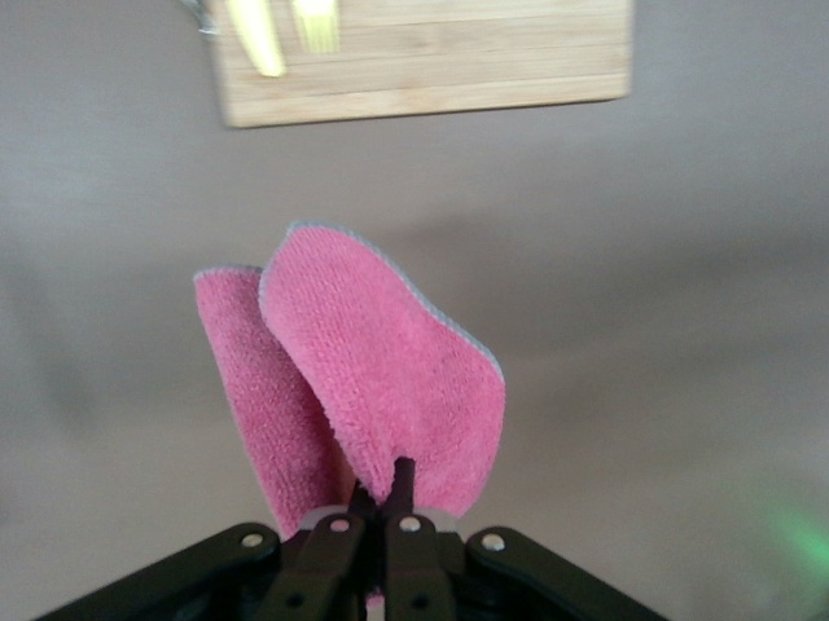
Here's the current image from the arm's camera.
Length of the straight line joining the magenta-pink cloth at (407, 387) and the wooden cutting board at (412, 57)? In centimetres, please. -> 31.6 cm or so.
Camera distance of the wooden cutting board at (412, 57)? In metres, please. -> The wooden cutting board at (412, 57) sits about 0.390 m away.
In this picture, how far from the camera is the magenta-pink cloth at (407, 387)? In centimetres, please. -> Estimated at 16.9 cm.
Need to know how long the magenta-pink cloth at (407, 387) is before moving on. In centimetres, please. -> About 11.0 cm.
